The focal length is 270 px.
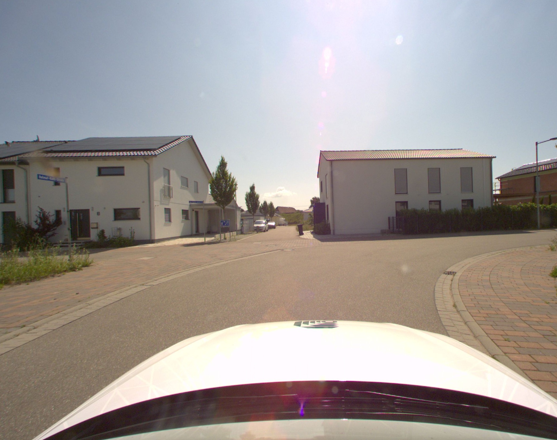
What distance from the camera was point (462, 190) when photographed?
20386mm

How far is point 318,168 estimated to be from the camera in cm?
2820

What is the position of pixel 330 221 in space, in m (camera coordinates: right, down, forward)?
(4.39, 0.09, 21.50)

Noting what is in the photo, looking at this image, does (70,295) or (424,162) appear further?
(424,162)

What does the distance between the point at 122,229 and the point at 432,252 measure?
1963cm

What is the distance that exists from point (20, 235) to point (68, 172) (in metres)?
4.74

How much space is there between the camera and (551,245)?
1026cm

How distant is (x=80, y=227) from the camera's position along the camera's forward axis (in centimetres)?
2059

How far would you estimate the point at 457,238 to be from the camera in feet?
48.0

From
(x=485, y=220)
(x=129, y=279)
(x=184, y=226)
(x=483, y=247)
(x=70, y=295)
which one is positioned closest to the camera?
(x=70, y=295)

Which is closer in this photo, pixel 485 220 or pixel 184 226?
pixel 485 220

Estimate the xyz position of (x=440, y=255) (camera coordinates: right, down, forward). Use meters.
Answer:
(6.33, 1.38, 9.60)

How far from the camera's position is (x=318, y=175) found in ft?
95.4

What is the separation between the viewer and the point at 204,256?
38.5 feet

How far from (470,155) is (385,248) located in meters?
15.4

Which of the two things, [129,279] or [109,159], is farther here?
[109,159]

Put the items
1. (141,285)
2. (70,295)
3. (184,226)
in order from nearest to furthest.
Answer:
(70,295)
(141,285)
(184,226)

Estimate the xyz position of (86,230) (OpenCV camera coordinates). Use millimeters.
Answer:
(-13179, 733, 20420)

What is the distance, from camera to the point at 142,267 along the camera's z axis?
30.4ft

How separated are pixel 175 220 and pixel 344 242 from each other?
14.5 m

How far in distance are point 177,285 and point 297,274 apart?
2.95 meters

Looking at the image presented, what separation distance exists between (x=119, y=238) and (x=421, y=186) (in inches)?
891

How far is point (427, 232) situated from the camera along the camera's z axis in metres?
18.1
